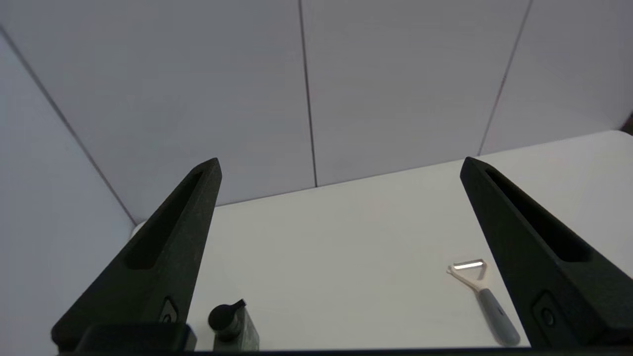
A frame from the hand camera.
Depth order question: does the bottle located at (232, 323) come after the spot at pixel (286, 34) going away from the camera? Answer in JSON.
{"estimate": false}

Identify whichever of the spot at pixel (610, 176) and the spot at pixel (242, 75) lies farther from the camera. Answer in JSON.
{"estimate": "spot at pixel (610, 176)"}

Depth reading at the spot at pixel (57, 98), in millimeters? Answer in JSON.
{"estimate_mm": 484}

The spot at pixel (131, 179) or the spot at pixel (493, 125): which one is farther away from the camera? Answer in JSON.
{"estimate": "spot at pixel (493, 125)"}

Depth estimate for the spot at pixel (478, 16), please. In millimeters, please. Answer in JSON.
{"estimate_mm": 541}

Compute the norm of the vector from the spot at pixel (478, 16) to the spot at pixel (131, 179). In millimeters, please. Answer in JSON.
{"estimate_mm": 695}

